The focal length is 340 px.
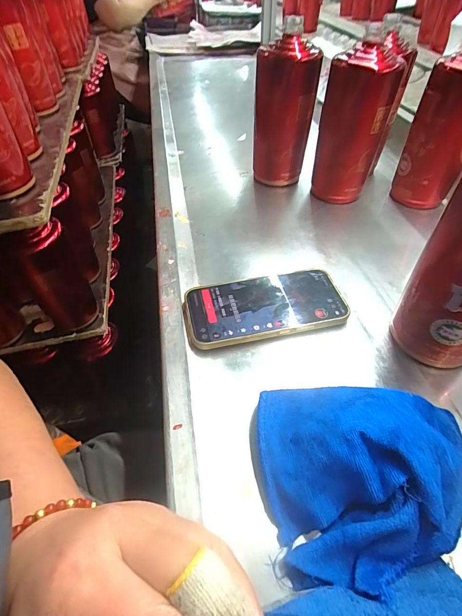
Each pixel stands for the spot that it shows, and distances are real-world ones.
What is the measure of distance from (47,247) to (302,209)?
0.347 metres

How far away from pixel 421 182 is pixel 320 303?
0.250 m

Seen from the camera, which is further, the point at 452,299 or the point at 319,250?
the point at 319,250

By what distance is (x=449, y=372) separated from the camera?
0.303 m

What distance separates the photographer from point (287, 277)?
36.8cm

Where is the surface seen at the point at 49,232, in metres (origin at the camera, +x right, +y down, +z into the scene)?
(-0.234, -0.097, 0.438)

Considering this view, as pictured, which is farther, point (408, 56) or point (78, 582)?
point (408, 56)

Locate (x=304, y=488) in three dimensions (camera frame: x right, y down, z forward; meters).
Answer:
(0.047, 0.115, 0.216)

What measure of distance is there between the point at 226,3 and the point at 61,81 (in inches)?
21.33

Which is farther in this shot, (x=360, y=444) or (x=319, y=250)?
(x=319, y=250)

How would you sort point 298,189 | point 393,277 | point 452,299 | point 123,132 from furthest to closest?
point 123,132 > point 298,189 > point 393,277 > point 452,299

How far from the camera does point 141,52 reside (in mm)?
1171

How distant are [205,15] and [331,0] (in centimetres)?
65.2

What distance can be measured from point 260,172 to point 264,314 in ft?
0.991

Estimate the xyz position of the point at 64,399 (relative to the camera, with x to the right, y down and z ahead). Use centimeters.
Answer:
(-32.0, 17.5, 64.9)

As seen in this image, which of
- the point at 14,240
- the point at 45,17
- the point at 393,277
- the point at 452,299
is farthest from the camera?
the point at 45,17

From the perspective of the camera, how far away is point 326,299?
0.343m

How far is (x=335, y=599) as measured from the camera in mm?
175

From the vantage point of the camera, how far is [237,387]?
0.306 m

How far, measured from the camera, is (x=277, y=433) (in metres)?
0.248

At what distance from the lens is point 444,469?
0.193 meters

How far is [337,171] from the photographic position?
1.506ft

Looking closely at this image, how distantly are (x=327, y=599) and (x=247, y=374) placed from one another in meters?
0.167
